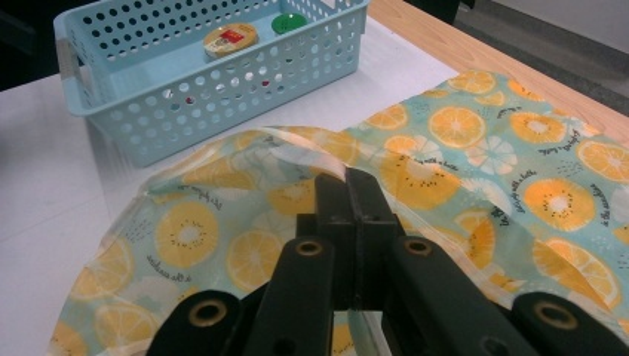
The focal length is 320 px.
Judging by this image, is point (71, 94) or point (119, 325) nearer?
point (119, 325)

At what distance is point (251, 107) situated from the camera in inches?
13.21

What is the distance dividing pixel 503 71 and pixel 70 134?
517 mm

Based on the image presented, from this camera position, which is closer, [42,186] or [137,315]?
[137,315]

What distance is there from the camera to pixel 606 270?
0.219m

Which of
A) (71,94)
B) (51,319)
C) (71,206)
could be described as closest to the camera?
(51,319)

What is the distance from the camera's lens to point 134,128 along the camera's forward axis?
28.3 centimetres

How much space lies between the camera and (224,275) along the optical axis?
0.226 meters

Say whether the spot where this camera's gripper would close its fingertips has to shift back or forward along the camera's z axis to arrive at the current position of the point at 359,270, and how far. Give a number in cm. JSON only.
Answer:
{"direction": "back", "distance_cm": 3.3}

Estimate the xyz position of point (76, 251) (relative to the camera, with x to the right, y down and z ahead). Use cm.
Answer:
(-20.2, 6.3, 27.2)

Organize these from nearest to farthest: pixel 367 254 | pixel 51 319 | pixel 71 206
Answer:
pixel 367 254
pixel 51 319
pixel 71 206

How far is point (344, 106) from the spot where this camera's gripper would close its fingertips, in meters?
0.255

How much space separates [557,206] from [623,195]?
45mm

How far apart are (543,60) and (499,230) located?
5.382 feet

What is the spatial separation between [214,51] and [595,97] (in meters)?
1.556

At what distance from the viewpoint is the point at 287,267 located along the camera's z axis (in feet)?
0.214

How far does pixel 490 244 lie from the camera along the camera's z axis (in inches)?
9.01

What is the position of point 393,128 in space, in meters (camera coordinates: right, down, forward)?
(0.078, -0.048, 0.315)

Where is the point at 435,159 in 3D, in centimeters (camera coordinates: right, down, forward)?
(11.0, -1.7, 29.3)

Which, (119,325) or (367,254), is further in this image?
(119,325)

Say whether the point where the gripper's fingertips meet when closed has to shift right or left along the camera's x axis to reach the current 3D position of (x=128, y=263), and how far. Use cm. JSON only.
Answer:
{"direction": "left", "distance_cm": 12.8}

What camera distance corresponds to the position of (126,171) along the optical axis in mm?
321

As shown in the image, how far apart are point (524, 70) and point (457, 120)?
0.165 m

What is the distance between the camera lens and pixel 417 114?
0.322 metres

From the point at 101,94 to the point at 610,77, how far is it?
1775mm

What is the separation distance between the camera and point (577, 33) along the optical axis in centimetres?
138.5

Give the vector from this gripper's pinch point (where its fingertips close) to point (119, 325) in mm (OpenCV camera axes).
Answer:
(-135, 89, 95)
